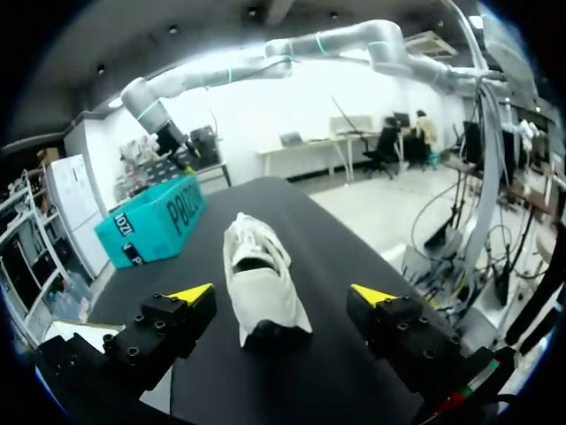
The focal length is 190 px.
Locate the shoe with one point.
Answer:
(256, 266)

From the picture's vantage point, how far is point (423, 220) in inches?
64.85

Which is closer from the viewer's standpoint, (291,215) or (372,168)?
(291,215)

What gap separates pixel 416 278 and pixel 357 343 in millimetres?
935

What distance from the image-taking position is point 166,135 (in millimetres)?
460

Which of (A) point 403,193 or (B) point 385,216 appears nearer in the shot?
(B) point 385,216

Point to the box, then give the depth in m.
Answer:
(155, 226), 0.388 m

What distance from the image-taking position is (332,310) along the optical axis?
9.04 inches

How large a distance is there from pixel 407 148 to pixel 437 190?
4.282ft

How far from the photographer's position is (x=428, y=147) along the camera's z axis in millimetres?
2772

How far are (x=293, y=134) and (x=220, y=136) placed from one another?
3.917 feet

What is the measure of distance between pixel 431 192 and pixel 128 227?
10.545 feet

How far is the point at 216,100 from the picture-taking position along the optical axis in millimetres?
2473

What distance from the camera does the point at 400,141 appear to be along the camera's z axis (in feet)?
9.552

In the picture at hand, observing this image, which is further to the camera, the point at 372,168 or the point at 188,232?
the point at 372,168

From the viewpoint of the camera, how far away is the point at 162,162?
2.349m

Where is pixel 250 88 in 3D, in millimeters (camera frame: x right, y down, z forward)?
(-553, -2147, 2539)

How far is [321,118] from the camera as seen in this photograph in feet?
9.952

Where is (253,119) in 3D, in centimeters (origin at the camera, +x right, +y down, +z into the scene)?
(-50.6, -161.9, 276.0)
